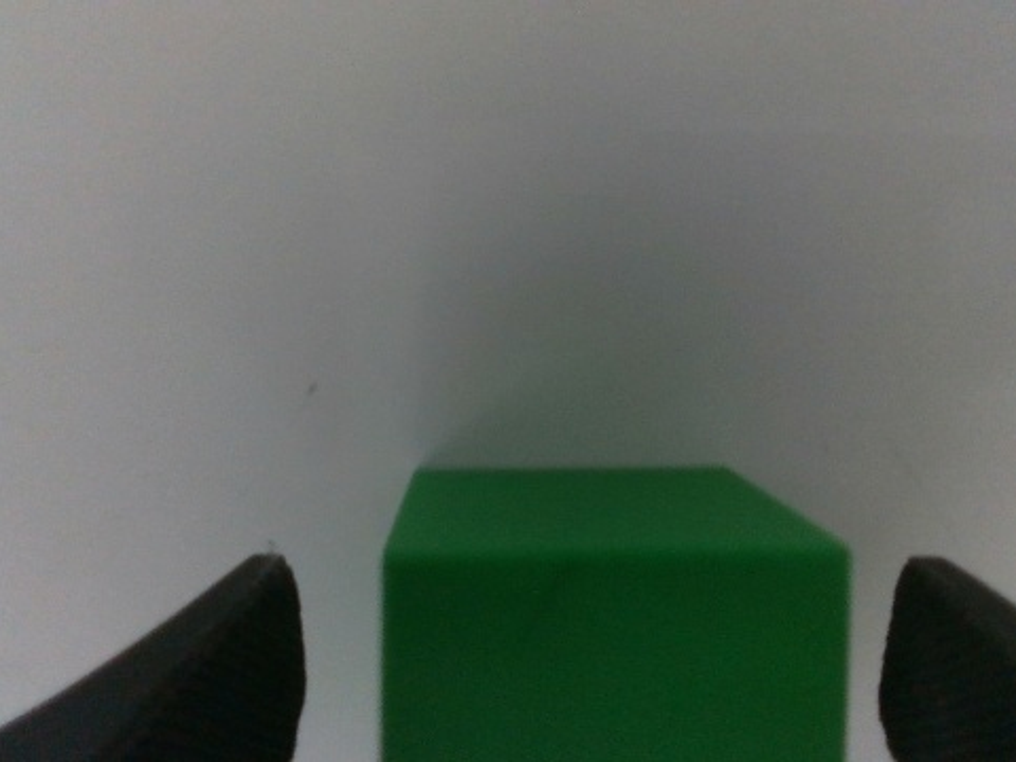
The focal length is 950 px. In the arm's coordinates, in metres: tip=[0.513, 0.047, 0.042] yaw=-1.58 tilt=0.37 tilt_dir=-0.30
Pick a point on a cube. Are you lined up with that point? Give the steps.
Cube: at (617, 614)
Going straight down, the gripper lands at: (584, 644)
Error right in the picture: about 0.004 m
Error up in the picture: about 0.004 m
Picture right, in the arm's axes = (cos(yaw), sin(yaw)) = (cos(-1.58), sin(-1.58)) = (-0.009, -1.000)
Picture up, in the arm's axes = (-sin(yaw), cos(yaw)) = (1.000, -0.009)
Move = error right * picture right + error up * picture up = 0.004 * (-0.009, -1.000) + 0.004 * (1.000, -0.009) = (0.004, -0.004) m
New position = tip + move = (0.513, 0.047) + (0.004, -0.004) = (0.517, 0.043) m
Length of the move = sqrt(0.004^2 + (-0.004)^2) = 0.006 m
Lined up (within 0.02 m)? 0.006 < 0.02, so yes
